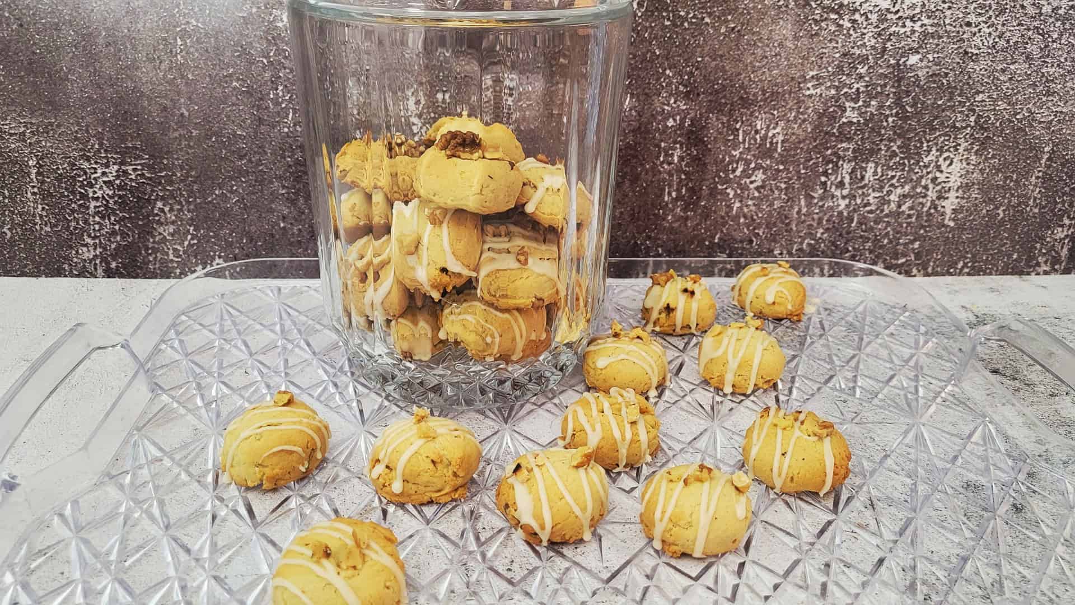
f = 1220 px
The real-world width of the round drop cookie at (424, 460) is close to 0.044 m.
The round drop cookie at (424, 460) appears at a camera distance of 0.468 m.
